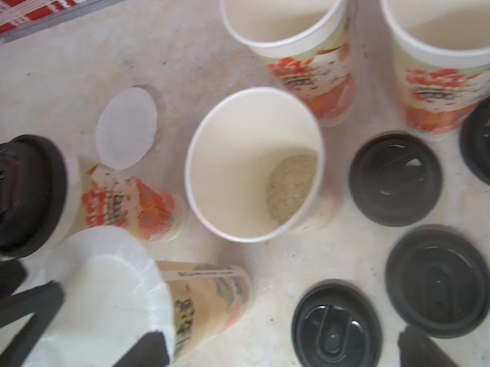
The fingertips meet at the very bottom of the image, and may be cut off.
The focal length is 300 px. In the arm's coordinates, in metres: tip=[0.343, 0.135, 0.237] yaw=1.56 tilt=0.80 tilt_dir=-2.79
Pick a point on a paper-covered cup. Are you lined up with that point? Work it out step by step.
Paper-covered cup: pixel (209, 298)
Spot straight below the gripper: (354, 301)
Offset right in the picture ≈ -0.105 m
Offset up in the picture ≈ 0.006 m
Picture right, in the arm's axes = (cos(yaw), sin(yaw)) = (cos(1.56), sin(1.56)) = (0.011, 1.000)
Picture up, in the arm's axes = (-sin(yaw), cos(yaw)) = (-1.000, 0.011)
Move = offset right × picture right + offset up × picture up = -0.105 × (0.011, 1.000) + 0.006 × (-1.000, 0.011) = (-0.007, -0.105) m
Target = tip + move = (0.343, 0.135) + (-0.007, -0.105) = (0.336, 0.030) m
Distance to move = √((-0.007)² + (-0.105)²) = 0.105 m
Lined up (within 0.02 m)? 0.105 ≥ 0.02, so no
